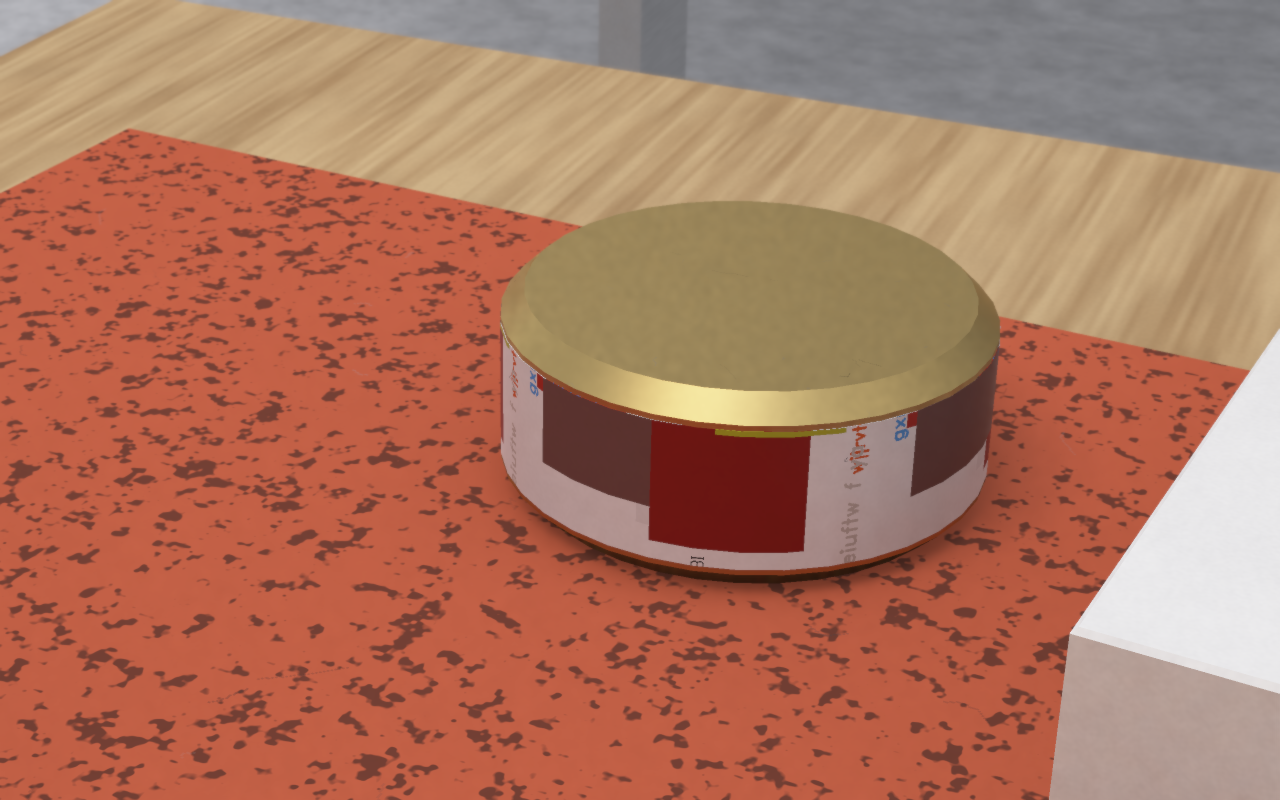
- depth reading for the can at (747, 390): 14 inches.
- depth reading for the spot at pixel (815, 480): 15 inches.
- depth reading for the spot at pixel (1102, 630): 11 inches.
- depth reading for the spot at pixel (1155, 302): 19 inches.
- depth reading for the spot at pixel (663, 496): 15 inches.
